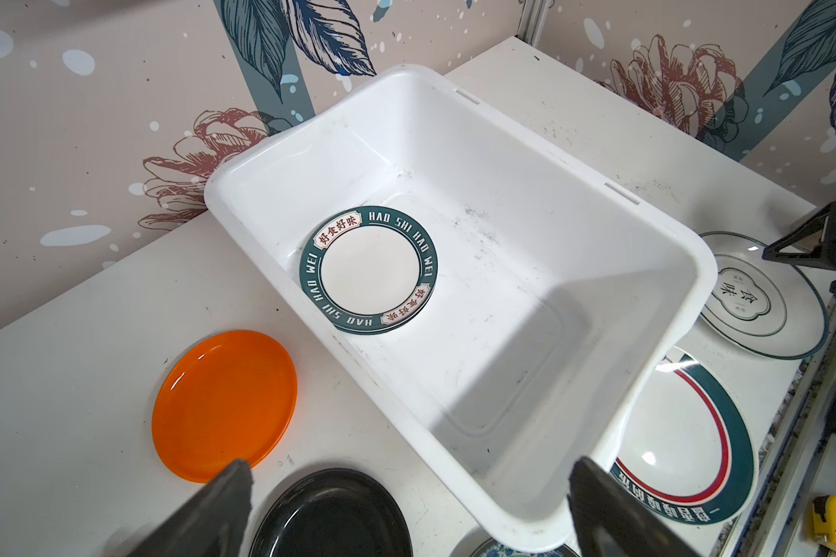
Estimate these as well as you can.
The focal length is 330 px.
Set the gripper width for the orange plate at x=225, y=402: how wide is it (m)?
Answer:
0.144
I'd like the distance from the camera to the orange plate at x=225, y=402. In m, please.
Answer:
0.370
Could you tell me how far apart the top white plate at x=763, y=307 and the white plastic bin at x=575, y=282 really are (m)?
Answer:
0.268
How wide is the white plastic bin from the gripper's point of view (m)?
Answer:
0.419
